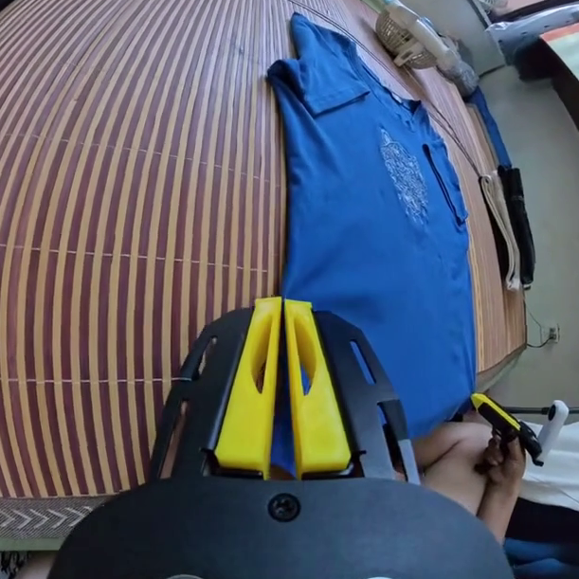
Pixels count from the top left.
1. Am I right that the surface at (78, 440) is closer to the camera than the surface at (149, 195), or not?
yes
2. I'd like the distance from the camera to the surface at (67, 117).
16.8 cm
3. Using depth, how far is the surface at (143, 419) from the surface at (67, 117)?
29.0 cm
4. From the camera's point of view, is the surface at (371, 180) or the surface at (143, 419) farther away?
the surface at (371, 180)
